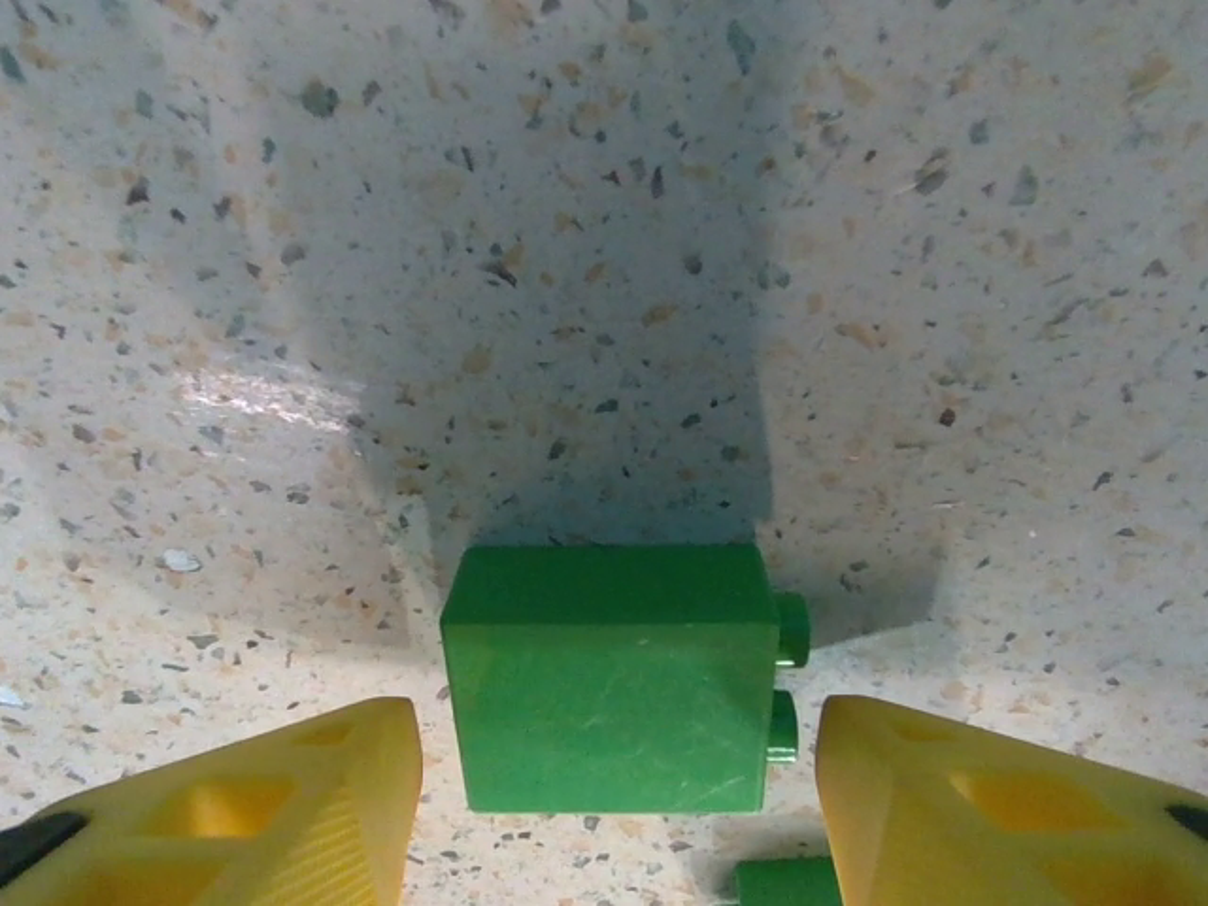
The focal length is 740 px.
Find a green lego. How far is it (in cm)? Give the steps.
Position in the image: (614, 669)
Edge pixels: (450, 679), (772, 679)
Span in pixels = 772 - 450 = 322 px
Real span ≈ 3.8 cm
Distance = focal length × real span / span in pixels = 740 × 3.8 / 322 = 8.7 cm
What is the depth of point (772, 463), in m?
0.090
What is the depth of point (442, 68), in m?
0.072
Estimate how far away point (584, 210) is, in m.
0.078
